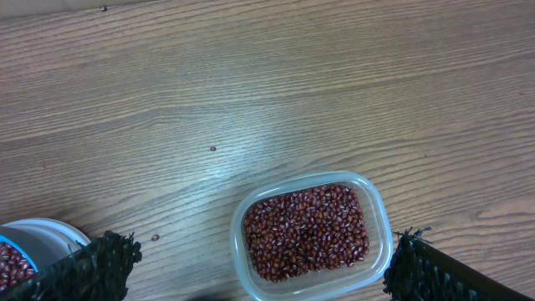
The bowl at x=318, y=285 is the target. How far do I shift sideways and vertically to align?
a. 0.053 meters right, 0.167 meters down
b. 0.053 meters left, 0.167 meters down
c. 0.053 meters right, 0.167 meters up
d. 0.053 meters left, 0.167 meters up
Answer:
a. 0.053 meters right, 0.167 meters down
how far in front of the tool tip is the bowl at x=318, y=285, along the approach
a. 0.241 meters
b. 0.119 meters
Answer:
b. 0.119 meters
